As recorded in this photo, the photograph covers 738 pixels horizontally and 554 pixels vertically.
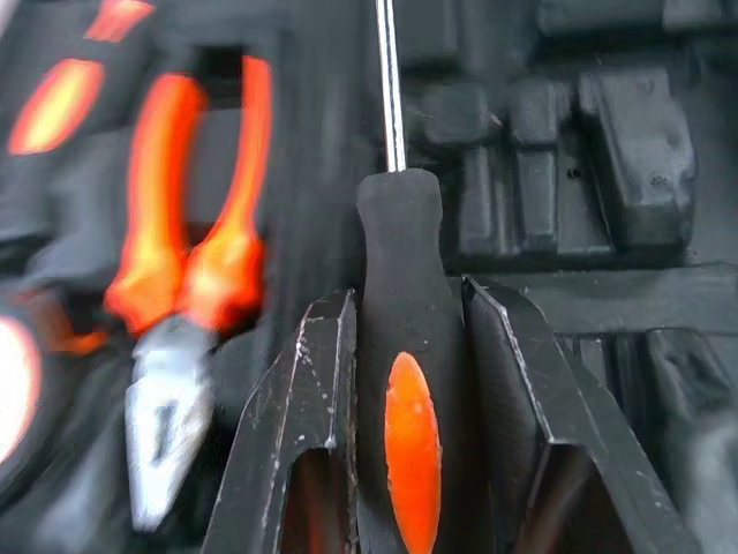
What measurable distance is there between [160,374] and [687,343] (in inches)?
4.69

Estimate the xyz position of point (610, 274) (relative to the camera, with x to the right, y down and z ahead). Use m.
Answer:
(0.060, -0.001, 0.114)

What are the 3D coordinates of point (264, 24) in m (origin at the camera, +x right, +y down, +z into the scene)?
(-0.036, -0.087, 0.156)

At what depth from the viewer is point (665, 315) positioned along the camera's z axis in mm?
108

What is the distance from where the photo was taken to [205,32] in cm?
16.3

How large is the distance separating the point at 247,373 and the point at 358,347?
3.4 centimetres

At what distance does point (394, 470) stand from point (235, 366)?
50 millimetres

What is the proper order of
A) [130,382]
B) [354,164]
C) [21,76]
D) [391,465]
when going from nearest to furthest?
[391,465]
[130,382]
[354,164]
[21,76]

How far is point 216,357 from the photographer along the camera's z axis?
0.109 meters

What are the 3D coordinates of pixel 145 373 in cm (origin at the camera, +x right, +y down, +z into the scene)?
(-5.2, 2.2, 10.5)

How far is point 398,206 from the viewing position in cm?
10.1

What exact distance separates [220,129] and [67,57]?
0.249ft

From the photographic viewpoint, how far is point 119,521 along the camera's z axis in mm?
90

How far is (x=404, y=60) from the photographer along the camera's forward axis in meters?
0.143

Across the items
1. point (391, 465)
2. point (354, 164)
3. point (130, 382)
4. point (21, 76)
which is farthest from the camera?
point (21, 76)

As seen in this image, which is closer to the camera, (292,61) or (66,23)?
(292,61)

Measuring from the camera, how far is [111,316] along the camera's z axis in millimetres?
121

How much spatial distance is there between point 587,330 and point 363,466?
66mm

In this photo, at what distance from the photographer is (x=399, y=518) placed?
2.83 inches

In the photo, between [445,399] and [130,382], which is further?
[130,382]

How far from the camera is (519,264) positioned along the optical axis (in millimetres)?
118
